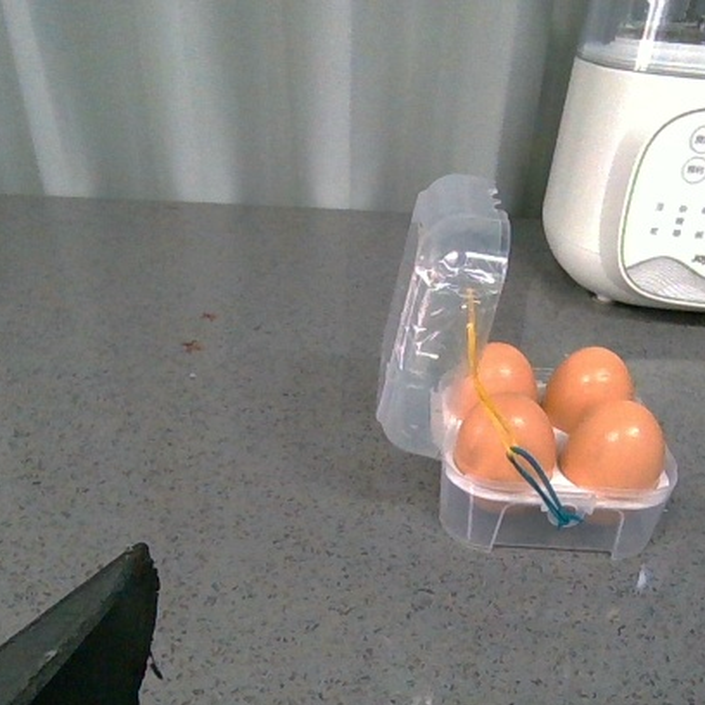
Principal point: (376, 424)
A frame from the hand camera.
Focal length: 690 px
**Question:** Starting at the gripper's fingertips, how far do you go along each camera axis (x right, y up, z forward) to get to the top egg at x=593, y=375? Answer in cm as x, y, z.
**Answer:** (9.1, 4.4, 21.5)

